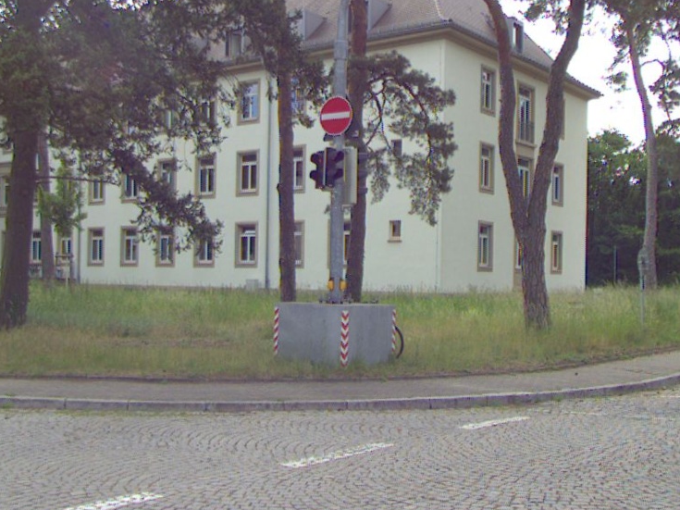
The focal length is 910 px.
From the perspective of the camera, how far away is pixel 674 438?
868cm

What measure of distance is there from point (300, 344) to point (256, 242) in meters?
31.6

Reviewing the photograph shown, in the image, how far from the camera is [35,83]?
13.4 metres

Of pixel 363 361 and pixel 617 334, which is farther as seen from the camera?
pixel 617 334

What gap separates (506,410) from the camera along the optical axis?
34.7 ft

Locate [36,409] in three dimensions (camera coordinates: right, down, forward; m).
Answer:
(-3.28, 1.60, 9.61)

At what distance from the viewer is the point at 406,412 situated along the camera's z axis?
33.3 ft

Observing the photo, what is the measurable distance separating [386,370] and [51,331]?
6.43 m

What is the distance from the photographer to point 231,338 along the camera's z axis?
53.8 ft

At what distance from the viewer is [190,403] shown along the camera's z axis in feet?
35.6

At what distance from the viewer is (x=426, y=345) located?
15.7m

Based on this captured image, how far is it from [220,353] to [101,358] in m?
1.86

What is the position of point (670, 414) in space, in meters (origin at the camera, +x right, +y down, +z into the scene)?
(3.65, 1.70, 10.35)

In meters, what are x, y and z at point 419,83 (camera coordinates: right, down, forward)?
(1.59, -3.33, 18.78)

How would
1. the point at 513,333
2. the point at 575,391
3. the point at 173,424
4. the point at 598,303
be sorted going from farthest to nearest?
the point at 598,303 > the point at 513,333 > the point at 575,391 > the point at 173,424

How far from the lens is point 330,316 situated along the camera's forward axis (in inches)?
548

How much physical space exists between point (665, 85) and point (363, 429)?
87.7 ft

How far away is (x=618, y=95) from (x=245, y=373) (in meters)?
38.1

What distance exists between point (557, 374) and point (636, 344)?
20.1 ft

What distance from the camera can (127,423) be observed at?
29.0ft

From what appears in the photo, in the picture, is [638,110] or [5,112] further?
[638,110]

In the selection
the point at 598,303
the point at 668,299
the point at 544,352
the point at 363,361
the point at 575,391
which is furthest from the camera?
the point at 668,299
